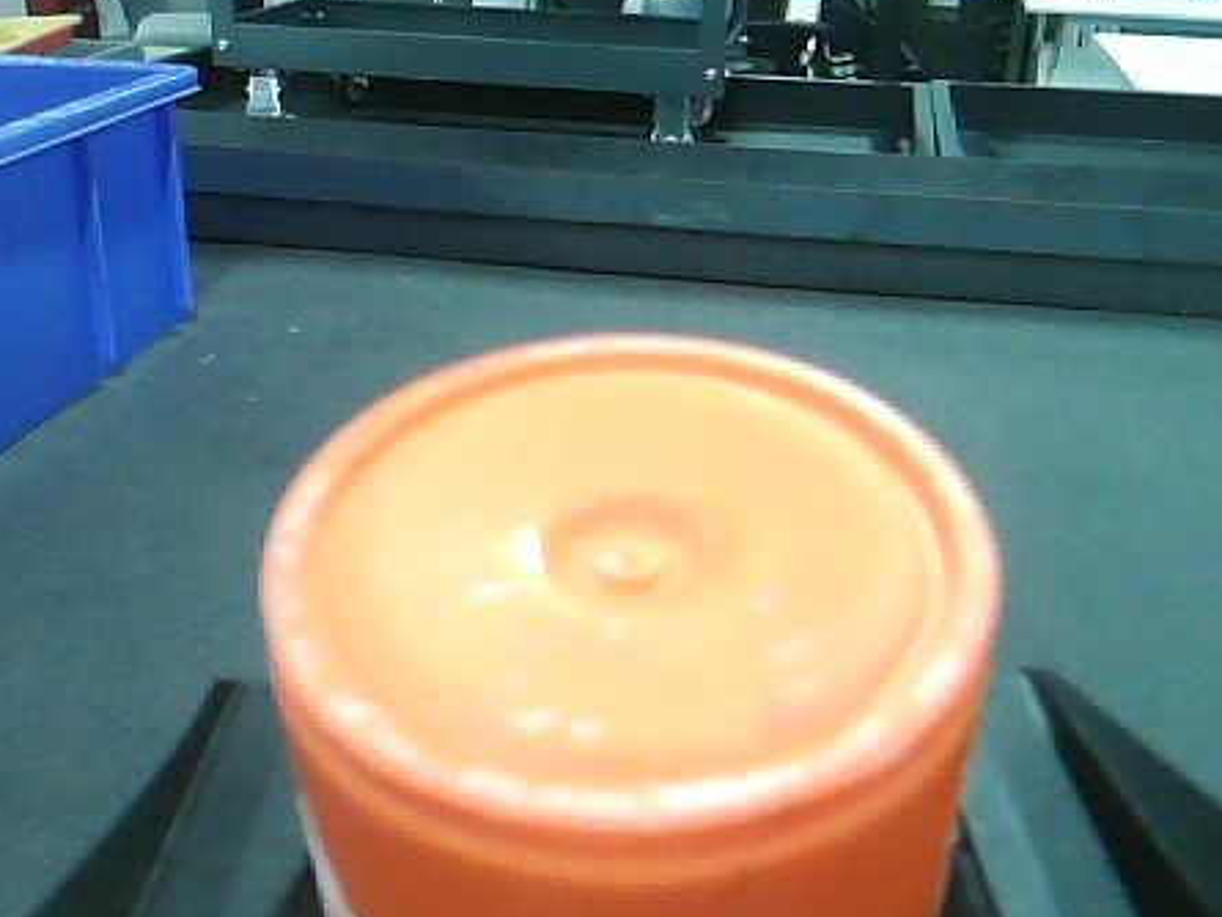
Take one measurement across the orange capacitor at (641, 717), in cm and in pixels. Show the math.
Actual size ≈ 4.3 cm
Opposite edges: (278, 717), (981, 717)
Size in the image = 981 - 278 = 703 px
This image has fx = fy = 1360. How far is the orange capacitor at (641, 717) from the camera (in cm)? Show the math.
Depth = focal length × actual size / size in the image = 1360 × 4.3 / 703 = 8.3 cm
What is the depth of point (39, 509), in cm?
69.5
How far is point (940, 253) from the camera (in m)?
1.005
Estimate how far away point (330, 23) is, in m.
1.904
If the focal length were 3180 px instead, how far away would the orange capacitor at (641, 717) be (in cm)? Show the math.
Depth = focal length × actual size / size in the image = 3180 × 4.3 / 703 = 19.5 cm
